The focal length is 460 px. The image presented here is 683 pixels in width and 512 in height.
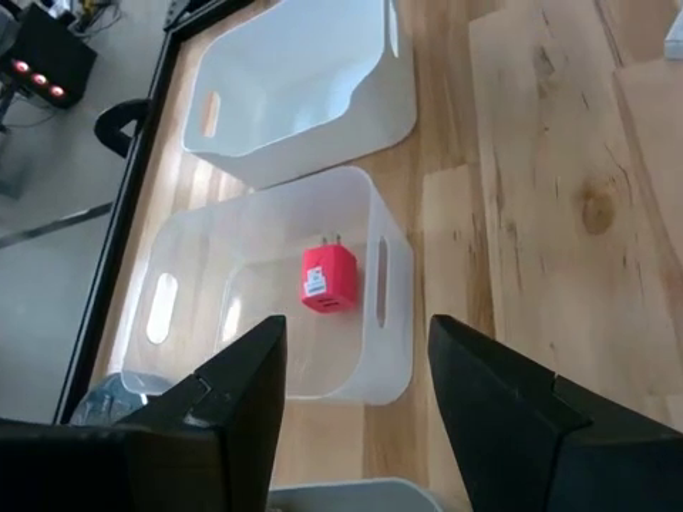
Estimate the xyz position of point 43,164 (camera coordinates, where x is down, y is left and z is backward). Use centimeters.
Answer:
(-67.0, 217.4, -326.1)

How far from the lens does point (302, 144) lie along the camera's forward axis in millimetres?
378

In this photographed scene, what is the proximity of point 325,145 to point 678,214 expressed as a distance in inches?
9.55

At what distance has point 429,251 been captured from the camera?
33.1 centimetres

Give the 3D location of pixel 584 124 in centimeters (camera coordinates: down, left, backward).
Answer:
(-8.7, -16.1, -31.1)

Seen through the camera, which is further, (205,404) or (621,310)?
(621,310)

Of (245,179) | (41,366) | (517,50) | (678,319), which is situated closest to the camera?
(678,319)

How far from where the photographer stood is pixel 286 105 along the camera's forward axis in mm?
483

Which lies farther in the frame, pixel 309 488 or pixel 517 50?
pixel 517 50

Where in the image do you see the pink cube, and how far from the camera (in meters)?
(329, 275), 0.321 meters

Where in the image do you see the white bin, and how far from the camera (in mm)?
(295,71), 473 mm

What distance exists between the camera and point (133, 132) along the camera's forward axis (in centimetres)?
63.8

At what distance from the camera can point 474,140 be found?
34.9cm

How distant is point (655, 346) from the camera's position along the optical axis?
24.1 centimetres

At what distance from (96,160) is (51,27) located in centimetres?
139.7

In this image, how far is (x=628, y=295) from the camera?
0.257 meters

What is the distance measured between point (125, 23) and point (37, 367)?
2.779 meters

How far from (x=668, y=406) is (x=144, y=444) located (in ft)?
0.875

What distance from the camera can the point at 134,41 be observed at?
131.62 inches
